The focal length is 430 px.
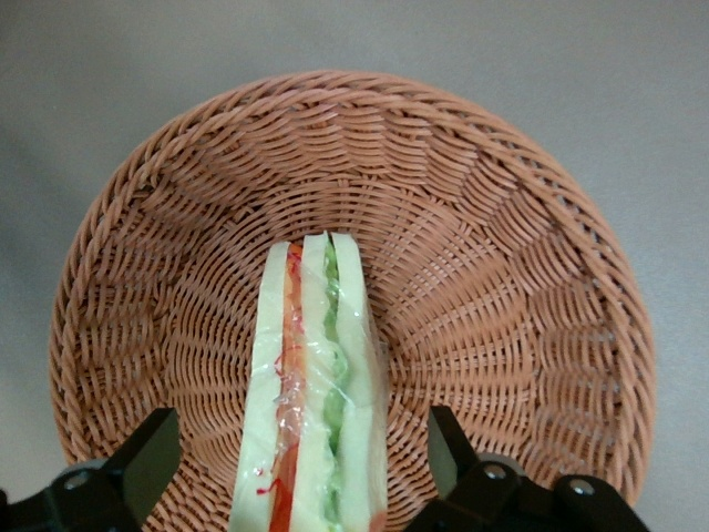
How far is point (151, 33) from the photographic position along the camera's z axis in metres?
0.26

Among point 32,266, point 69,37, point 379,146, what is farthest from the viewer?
point 32,266

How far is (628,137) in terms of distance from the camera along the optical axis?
8.52 inches

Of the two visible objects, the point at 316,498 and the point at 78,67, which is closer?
the point at 316,498

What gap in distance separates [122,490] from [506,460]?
0.10 m

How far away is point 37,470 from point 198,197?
0.791 feet

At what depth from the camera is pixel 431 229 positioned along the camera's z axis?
227 millimetres

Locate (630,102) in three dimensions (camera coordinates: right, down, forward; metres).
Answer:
(0.138, -0.085, 0.215)

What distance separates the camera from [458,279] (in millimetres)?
227

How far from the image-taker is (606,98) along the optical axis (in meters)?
0.22

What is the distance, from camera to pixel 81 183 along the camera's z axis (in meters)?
0.28

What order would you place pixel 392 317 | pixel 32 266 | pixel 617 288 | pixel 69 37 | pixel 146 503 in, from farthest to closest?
pixel 32 266 → pixel 69 37 → pixel 392 317 → pixel 617 288 → pixel 146 503

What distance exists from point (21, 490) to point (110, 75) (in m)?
0.29

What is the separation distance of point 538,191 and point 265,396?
13.7cm

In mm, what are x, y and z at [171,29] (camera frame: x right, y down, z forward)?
(-112, -146, 257)

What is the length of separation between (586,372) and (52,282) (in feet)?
1.07

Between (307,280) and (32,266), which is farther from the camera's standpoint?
(32,266)

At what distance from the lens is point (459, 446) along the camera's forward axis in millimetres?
121

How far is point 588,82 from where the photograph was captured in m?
0.22

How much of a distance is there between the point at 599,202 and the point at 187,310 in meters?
0.24

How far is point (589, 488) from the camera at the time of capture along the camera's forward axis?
97mm

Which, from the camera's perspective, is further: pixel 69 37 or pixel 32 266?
pixel 32 266

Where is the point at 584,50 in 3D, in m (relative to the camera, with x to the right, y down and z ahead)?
(0.115, -0.112, 0.217)
